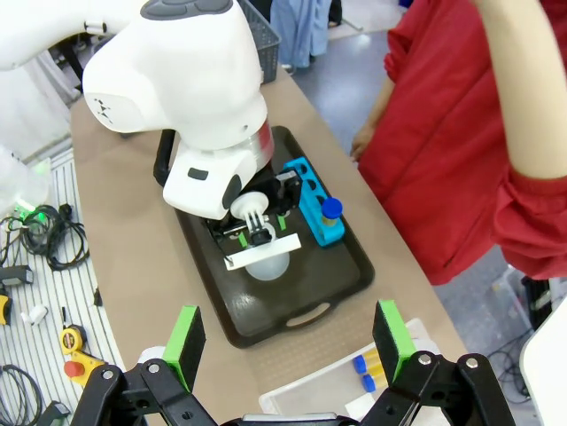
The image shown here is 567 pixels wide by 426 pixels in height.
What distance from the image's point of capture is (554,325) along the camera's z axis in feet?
1.728

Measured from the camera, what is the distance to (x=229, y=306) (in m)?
0.558

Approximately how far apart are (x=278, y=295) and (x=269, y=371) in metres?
0.138

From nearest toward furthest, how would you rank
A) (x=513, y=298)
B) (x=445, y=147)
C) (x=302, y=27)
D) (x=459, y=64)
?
(x=459, y=64), (x=445, y=147), (x=513, y=298), (x=302, y=27)

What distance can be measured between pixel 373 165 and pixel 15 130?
2.060 meters

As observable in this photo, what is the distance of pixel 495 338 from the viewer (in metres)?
1.355

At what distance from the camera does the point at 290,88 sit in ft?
2.524

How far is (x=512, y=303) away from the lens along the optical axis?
1409 mm

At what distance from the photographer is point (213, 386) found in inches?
19.83

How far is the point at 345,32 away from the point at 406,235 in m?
2.264

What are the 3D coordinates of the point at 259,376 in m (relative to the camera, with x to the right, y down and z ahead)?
(-0.044, 0.274, 0.513)

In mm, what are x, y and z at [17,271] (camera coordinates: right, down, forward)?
(-736, 144, 660)

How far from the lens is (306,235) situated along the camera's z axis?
24.06 inches

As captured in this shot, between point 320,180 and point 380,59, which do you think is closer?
point 320,180

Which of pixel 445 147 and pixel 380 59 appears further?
pixel 380 59

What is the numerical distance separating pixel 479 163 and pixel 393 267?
25.9 cm

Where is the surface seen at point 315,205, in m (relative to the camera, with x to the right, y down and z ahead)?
(0.056, -0.024, 0.574)

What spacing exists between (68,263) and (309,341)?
2.113ft

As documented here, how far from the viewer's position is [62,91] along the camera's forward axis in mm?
1763

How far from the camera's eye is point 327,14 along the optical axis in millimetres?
1657

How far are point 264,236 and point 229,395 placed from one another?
346 mm

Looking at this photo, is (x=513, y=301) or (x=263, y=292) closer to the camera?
(x=263, y=292)

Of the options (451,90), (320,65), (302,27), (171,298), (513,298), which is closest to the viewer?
(451,90)
